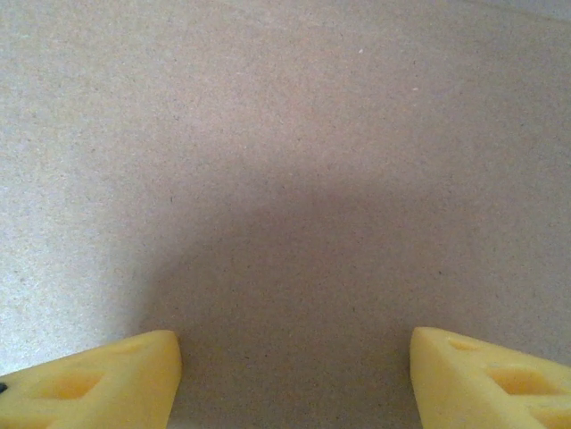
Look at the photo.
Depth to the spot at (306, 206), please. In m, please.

Depth: 0.099 metres.

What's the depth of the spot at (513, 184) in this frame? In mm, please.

I'd estimate 99 millimetres.

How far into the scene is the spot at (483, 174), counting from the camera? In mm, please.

Roughly 99 millimetres from the viewpoint.

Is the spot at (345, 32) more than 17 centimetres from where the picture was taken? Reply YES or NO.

NO

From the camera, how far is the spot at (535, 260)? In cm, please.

Depth: 9.7 centimetres.

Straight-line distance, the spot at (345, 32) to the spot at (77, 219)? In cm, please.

~9.4 centimetres

